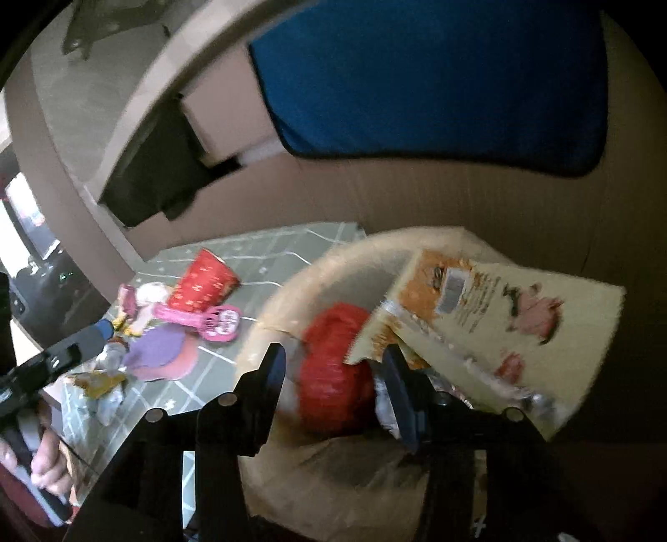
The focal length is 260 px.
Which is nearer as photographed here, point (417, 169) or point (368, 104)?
point (368, 104)

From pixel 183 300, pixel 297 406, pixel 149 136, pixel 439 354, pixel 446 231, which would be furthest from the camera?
pixel 149 136

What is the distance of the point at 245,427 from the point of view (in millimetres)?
67

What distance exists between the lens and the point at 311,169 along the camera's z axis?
0.296 meters

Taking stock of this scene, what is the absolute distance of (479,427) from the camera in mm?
59

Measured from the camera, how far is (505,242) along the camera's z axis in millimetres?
249

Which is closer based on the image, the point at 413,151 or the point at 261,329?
the point at 261,329

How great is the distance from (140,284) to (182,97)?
440 mm

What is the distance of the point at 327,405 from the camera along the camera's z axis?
0.512 ft

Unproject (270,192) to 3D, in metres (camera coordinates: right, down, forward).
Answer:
(-0.087, -0.131, 0.351)

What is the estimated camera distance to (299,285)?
0.226 meters

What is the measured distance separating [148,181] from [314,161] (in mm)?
409

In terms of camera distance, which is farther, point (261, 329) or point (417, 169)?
point (417, 169)

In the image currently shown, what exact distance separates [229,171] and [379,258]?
0.292 metres

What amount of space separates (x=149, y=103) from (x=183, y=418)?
1.472 feet

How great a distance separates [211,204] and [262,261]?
19.7 centimetres

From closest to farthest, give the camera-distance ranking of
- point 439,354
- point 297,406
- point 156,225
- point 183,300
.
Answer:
1. point 439,354
2. point 297,406
3. point 183,300
4. point 156,225

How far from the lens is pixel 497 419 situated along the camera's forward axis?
0.060 m

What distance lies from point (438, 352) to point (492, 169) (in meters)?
0.194

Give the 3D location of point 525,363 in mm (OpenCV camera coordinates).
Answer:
(101, 42, 101)

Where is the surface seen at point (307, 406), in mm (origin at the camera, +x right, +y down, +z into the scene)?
(-16, 83, 160)

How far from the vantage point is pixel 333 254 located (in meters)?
0.238

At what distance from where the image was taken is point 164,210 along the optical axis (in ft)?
1.623
